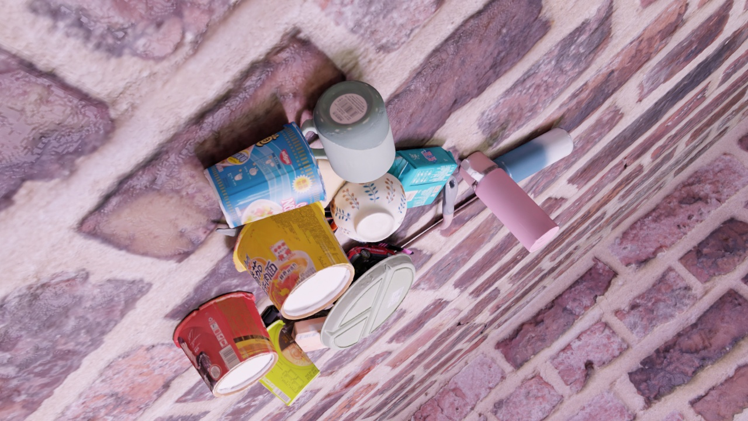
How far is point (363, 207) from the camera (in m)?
0.740
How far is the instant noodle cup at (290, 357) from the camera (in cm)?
95.8
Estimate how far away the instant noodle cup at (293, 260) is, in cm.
70.6
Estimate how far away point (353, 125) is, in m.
0.589
